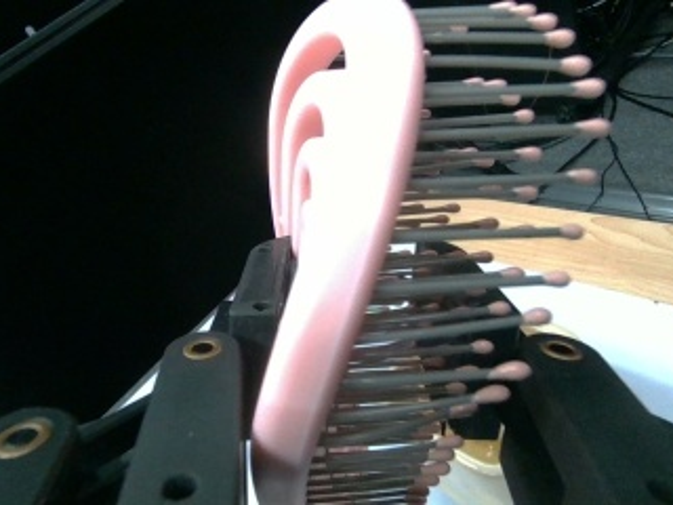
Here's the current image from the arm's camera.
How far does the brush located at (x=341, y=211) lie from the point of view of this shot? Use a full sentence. The camera's distance to the brush located at (x=341, y=211) comes out to 5.3 centimetres.
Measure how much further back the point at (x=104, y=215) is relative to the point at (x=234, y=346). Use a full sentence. The depth of the point at (x=104, y=215) exceeds that of the point at (x=234, y=346) by 95.4 centimetres.
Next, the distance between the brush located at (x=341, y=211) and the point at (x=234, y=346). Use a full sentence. The actual distance between the brush located at (x=341, y=211) and the point at (x=234, y=346) is close to 3.2 centimetres.
